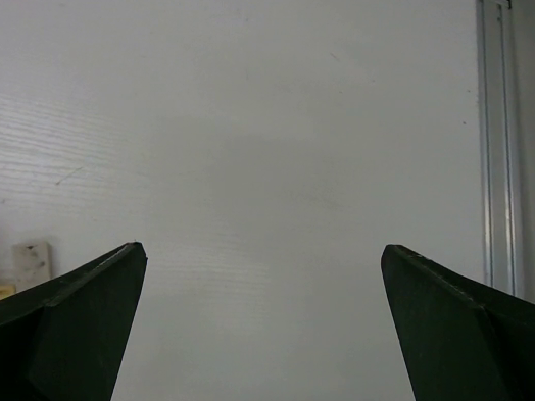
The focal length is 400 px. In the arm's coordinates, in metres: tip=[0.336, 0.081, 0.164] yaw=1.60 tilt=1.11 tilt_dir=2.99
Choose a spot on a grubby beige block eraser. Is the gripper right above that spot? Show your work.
Grubby beige block eraser: pixel (32, 258)
Going straight down, the gripper lands at: (191, 270)
Error right in the picture ~ -0.106 m
Error up in the picture ~ 0.005 m
Picture right, in the arm's axes = (cos(yaw), sin(yaw)) = (cos(1.60), sin(1.60)) = (-0.029, 1.000)
Picture up, in the arm's axes = (-sin(yaw), cos(yaw)) = (-1.000, -0.029)
Move = error right * picture right + error up * picture up = -0.106 * (-0.029, 1.000) + 0.005 * (-1.000, -0.029) = (-0.002, -0.106) m
Target = tip + move = (0.336, 0.081) + (-0.002, -0.106) = (0.334, -0.025) m
Length of the move = sqrt((-0.002)**2 + (-0.106)**2) = 0.106 m
Lined up (within 0.02 m)? 0.106 >= 0.02, so no
